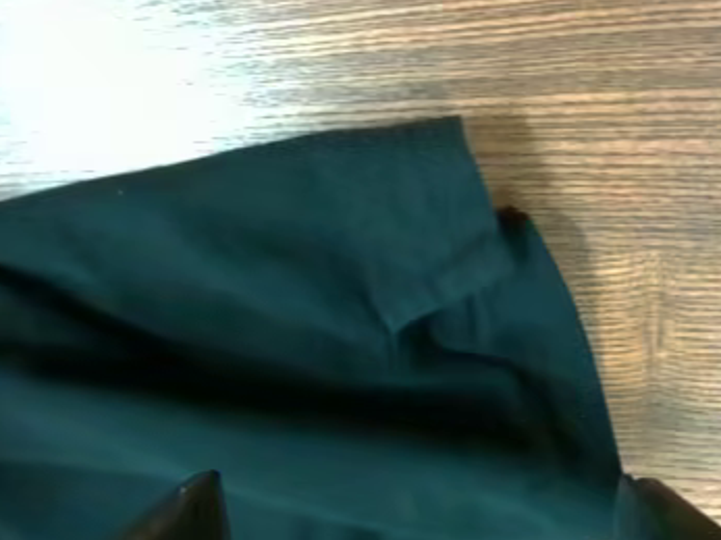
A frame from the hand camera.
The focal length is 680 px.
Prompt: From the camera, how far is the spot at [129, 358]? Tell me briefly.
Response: It's roughly 24.8cm from the lens.

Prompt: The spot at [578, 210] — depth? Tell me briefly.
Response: It's roughly 18.5cm from the lens.

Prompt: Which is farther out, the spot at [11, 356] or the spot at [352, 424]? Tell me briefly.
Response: The spot at [11, 356], by depth.

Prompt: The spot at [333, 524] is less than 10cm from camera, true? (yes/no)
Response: no

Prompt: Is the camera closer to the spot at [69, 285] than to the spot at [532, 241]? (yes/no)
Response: no

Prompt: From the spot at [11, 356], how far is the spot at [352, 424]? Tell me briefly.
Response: Looks like 13.0cm.

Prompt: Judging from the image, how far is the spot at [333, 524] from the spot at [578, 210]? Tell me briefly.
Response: Roughly 13.6cm in a straight line.

